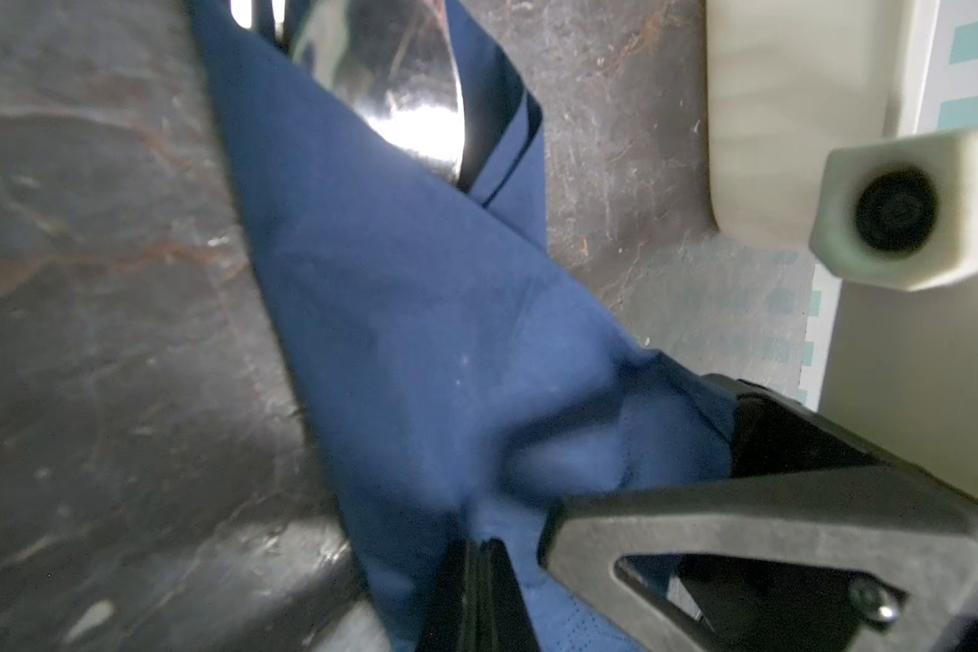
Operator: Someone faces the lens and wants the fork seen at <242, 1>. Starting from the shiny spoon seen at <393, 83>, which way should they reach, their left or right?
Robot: right
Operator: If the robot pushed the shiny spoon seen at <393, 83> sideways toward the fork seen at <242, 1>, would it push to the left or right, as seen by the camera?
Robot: left
